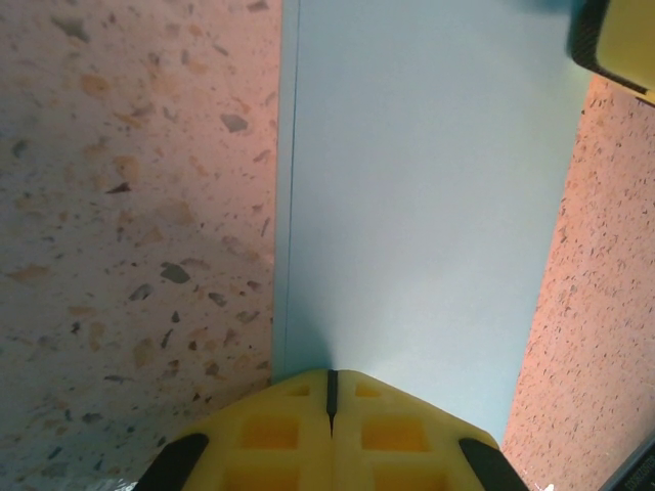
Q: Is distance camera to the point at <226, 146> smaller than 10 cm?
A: yes
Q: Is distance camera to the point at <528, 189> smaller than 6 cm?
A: no
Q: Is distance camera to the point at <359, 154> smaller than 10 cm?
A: yes
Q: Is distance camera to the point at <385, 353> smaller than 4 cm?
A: no
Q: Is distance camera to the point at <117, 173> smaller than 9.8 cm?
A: yes
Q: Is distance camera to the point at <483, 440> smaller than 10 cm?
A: yes
